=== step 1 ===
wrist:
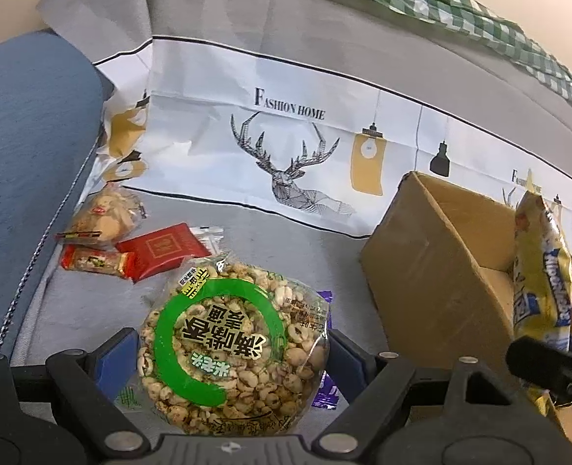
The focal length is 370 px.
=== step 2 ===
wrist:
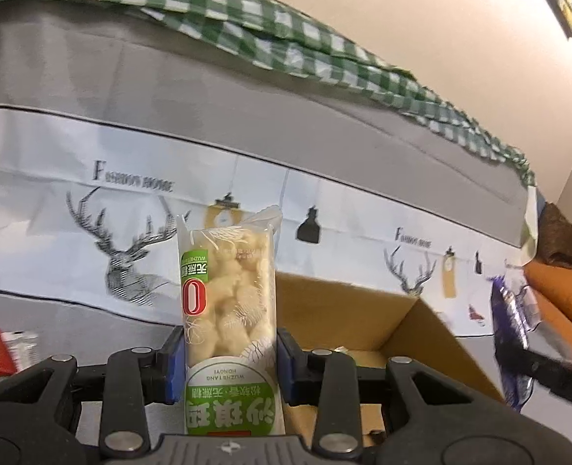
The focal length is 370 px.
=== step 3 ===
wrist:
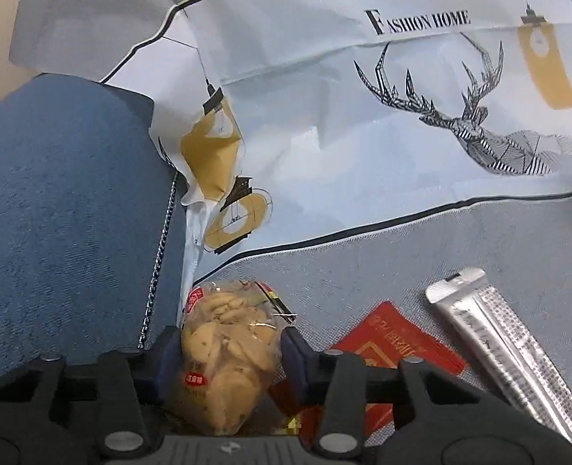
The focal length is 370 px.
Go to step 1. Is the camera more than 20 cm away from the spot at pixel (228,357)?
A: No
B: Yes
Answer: A: No
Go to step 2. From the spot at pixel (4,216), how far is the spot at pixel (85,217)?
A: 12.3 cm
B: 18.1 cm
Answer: A: 12.3 cm
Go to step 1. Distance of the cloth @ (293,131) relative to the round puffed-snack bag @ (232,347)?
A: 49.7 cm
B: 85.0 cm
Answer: A: 49.7 cm
